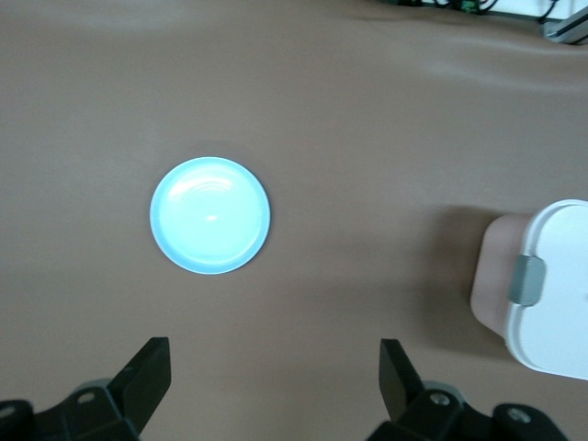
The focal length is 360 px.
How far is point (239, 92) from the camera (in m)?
0.57
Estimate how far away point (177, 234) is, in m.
0.57
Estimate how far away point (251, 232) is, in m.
0.58
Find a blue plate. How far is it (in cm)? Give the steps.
Position in the image: (209, 215)
Edge pixels: (150, 215), (269, 215)
Span in pixels = 269 − 150 = 119 px
Physical span ≈ 18.8 cm
Distance from the camera = focal length × physical span ÷ span in pixels = 360 × 18.8 ÷ 119 = 56.9 cm
